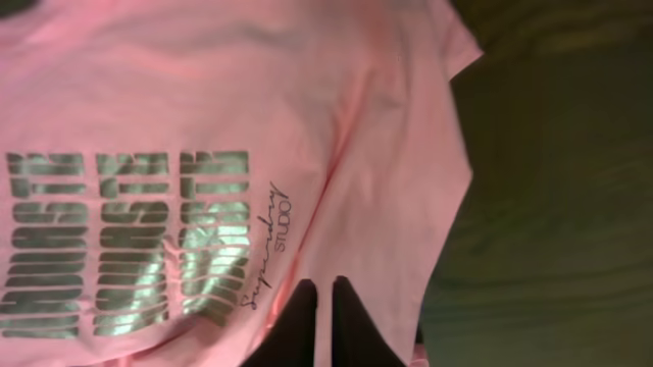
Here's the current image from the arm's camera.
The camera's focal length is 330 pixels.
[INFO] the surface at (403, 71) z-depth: 29.3 cm.
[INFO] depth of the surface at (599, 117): 31.5 cm.
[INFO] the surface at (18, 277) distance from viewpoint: 30.1 cm.
